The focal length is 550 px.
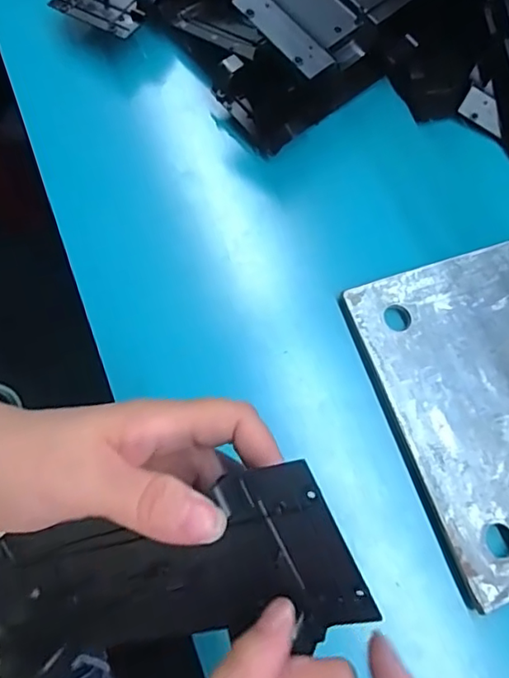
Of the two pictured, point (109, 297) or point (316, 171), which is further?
point (316, 171)

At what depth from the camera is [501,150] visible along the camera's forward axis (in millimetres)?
410

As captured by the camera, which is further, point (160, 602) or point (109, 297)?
point (109, 297)

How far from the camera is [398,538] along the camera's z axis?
333mm

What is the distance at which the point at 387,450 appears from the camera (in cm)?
34.4

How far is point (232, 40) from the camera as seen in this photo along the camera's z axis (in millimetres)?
385

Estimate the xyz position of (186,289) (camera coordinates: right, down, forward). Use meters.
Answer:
(-0.045, -0.035, 0.363)

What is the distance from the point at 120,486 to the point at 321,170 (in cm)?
28.2

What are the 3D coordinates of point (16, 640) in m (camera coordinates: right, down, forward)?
(-0.110, 0.137, 0.281)

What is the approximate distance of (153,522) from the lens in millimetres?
194

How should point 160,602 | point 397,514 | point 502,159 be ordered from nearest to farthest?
point 160,602 < point 397,514 < point 502,159

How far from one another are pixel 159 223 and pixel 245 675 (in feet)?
0.868

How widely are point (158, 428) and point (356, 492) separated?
0.165 meters

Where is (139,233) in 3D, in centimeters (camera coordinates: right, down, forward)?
(-7.9, -7.4, 37.1)

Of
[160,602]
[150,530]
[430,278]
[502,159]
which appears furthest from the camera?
[502,159]

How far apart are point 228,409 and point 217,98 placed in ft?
0.880

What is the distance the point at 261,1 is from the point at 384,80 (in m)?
0.132

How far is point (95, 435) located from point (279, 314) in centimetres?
17.7

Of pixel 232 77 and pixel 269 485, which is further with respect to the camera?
pixel 232 77

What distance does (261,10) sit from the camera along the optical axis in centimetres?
32.2

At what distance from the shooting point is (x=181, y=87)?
0.404m

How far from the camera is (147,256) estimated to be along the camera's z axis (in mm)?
367

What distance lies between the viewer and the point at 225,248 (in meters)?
0.372
